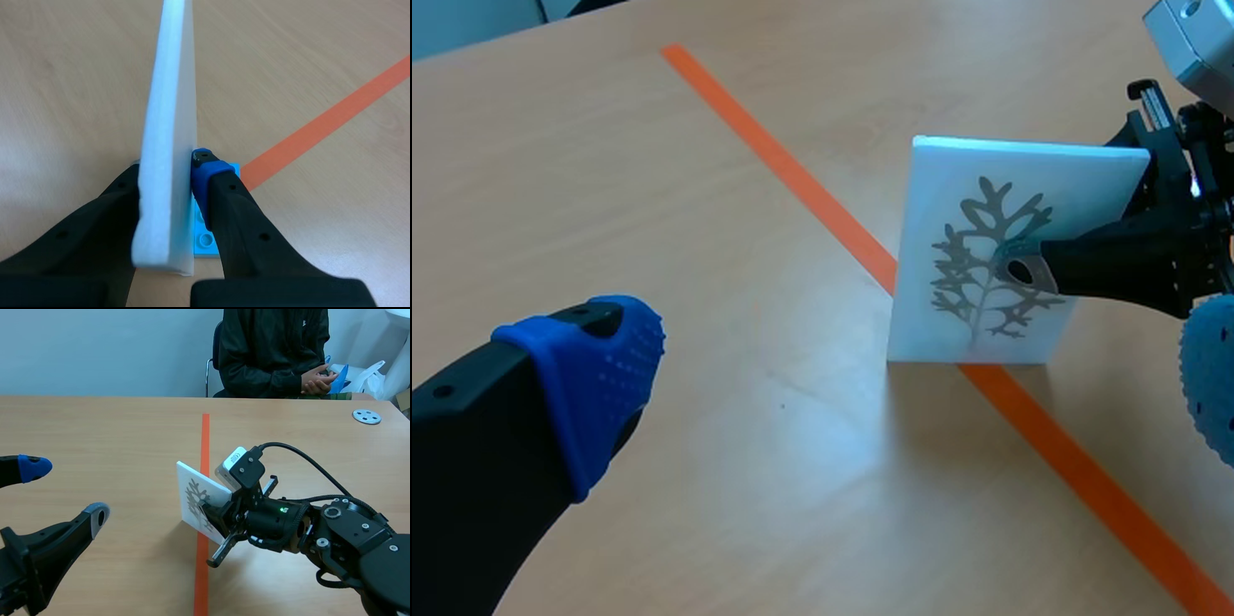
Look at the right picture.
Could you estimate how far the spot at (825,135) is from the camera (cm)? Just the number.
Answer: 46.6
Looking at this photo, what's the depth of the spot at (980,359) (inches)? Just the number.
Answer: 13.6
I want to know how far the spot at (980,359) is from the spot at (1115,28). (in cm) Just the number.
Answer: 37.4
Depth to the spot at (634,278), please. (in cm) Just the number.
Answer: 39.3
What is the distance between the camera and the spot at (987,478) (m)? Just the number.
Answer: 0.310
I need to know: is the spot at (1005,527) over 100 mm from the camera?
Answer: Yep.
